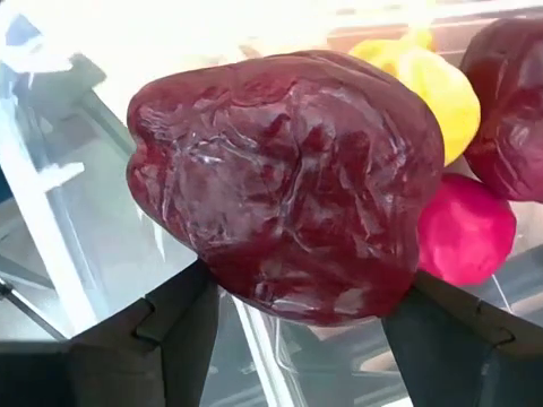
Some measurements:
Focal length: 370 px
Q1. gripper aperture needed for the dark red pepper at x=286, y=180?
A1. 8 cm

